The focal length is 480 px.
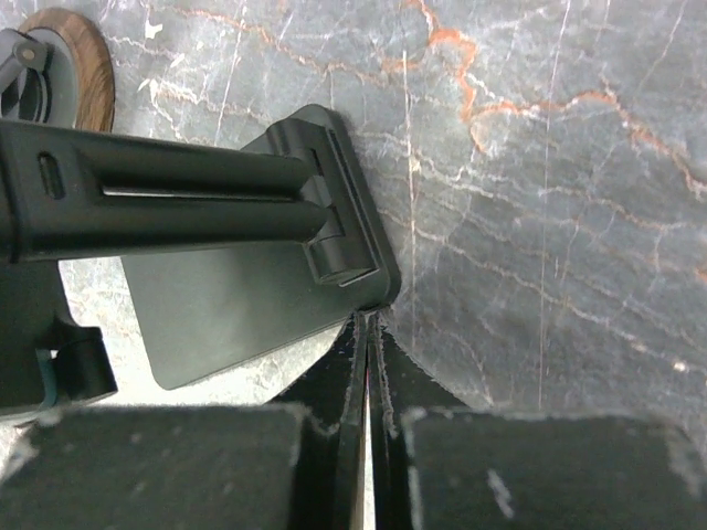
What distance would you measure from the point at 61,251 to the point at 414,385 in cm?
7.0

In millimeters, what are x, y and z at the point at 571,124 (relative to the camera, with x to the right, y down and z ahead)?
(58, -38, 125)

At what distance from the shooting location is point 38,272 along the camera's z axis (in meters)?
0.136

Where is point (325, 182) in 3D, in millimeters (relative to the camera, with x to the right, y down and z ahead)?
(-8, -24, 139)

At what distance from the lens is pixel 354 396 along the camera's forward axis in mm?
82

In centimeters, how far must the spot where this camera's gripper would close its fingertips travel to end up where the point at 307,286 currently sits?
2.3

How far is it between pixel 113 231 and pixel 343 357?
2.07 inches

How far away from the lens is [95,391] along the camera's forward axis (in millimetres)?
140

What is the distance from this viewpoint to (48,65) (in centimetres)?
22.3

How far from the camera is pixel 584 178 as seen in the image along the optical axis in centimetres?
12.3

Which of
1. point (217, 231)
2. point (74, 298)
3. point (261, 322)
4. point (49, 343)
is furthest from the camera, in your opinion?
point (74, 298)

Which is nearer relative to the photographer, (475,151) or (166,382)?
(475,151)

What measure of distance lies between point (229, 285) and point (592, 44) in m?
0.137

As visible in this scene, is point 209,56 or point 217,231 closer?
point 217,231

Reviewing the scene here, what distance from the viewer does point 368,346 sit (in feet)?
0.375

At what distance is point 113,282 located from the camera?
0.221m

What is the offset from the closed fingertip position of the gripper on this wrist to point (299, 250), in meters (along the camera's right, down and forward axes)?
(-0.022, -0.022, 0.008)

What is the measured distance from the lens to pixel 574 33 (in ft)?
0.406

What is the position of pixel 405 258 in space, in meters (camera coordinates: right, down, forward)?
(0.017, -0.002, 0.149)

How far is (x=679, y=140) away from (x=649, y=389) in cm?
6.2

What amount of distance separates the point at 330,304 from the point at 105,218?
7.5 centimetres

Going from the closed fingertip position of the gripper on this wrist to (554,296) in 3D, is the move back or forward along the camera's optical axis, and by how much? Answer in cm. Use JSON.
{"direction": "back", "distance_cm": 2.2}

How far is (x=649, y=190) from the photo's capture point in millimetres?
116

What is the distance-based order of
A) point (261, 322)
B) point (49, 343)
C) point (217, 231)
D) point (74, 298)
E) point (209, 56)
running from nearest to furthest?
point (217, 231)
point (49, 343)
point (261, 322)
point (209, 56)
point (74, 298)

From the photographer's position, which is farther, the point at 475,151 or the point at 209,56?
the point at 209,56

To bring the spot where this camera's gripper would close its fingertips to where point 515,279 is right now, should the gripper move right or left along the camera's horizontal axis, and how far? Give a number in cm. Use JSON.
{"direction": "right", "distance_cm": 4.1}

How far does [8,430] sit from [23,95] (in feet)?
0.589
